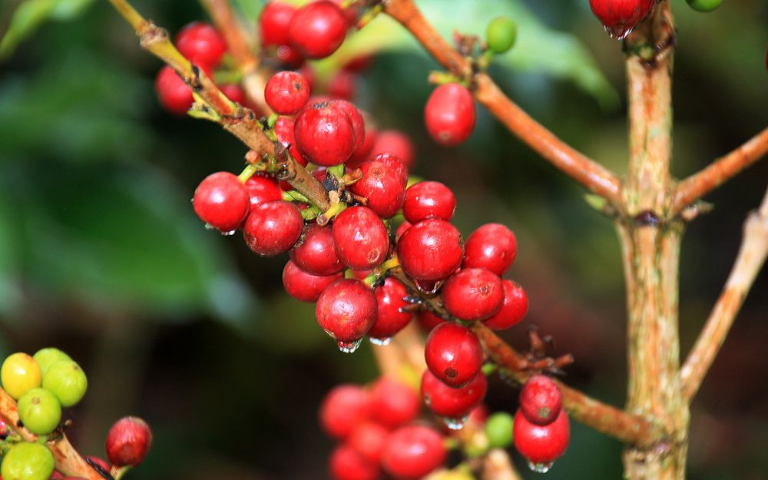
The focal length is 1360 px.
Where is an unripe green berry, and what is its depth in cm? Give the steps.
Location: (39, 411)
Edges: (29, 391), (50, 432)
Size in the image = √((50 - 29)² + (432 - 391)²) = 46 px
True size ≈ 1.1 cm
Distance = focal length · true size / size in the image = 1360 · 1.1 / 46 = 32.5 cm
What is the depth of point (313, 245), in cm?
31.1
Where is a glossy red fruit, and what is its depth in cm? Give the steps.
Location: (360, 238)
Edges: (349, 207), (371, 267)
Size in the image = √((371 - 349)² + (267 - 207)²) = 64 px
True size ≈ 1.4 cm
Distance = focal length · true size / size in the image = 1360 · 1.4 / 64 = 29.7 cm
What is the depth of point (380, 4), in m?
0.37
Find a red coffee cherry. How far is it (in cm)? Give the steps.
Location: (346, 309)
Edges: (340, 346), (354, 279)
Size in the image = √((354 - 340)² + (346 - 279)²) = 68 px
True size ≈ 1.6 cm
Distance = focal length · true size / size in the image = 1360 · 1.6 / 68 = 32.0 cm
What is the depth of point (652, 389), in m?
0.37
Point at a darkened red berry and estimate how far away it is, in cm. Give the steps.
Location: (453, 354)
Edges: (439, 324), (467, 383)
Size in the image = √((467 - 439)² + (383 - 324)²) = 65 px
True size ≈ 1.5 cm
Distance = focal length · true size / size in the image = 1360 · 1.5 / 65 = 31.4 cm
